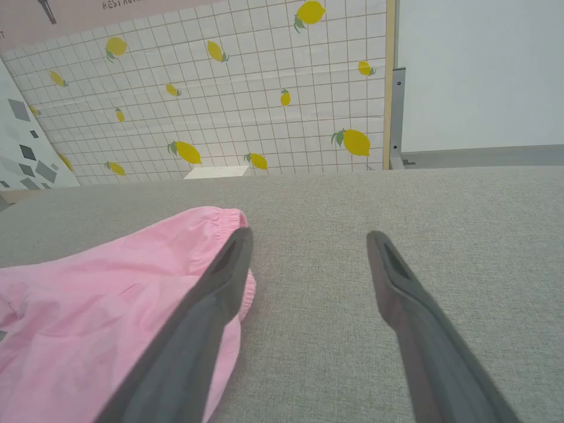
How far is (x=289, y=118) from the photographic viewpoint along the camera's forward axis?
88.4cm

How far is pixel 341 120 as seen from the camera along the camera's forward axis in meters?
0.849

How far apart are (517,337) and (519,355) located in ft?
0.042

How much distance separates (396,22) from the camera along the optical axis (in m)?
0.715

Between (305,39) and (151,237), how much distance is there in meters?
0.683

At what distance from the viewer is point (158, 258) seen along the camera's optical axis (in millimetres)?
284

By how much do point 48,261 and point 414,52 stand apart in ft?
3.222

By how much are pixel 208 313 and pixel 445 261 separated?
0.233 metres

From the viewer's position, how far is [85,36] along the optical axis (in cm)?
87.2

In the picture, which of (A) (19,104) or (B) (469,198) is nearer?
(B) (469,198)

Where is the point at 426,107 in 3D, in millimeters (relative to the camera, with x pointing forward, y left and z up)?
(911, -471, 340)

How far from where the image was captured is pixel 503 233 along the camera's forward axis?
0.843ft

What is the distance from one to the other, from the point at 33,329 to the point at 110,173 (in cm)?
109.7

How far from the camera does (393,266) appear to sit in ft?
0.298

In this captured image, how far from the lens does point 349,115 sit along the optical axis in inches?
32.92

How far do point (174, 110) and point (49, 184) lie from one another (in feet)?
2.565

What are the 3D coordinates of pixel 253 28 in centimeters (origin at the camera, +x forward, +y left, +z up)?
(76.5, 7.6, 48.7)

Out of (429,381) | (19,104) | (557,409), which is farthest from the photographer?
(19,104)

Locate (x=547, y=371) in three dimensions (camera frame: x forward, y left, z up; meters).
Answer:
(0.160, -0.159, -0.097)

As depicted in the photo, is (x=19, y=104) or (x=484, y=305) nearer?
(x=484, y=305)

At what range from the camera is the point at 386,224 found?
0.299 metres

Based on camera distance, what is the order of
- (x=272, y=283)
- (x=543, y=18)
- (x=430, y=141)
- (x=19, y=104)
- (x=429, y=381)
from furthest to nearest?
(x=19, y=104)
(x=430, y=141)
(x=543, y=18)
(x=272, y=283)
(x=429, y=381)
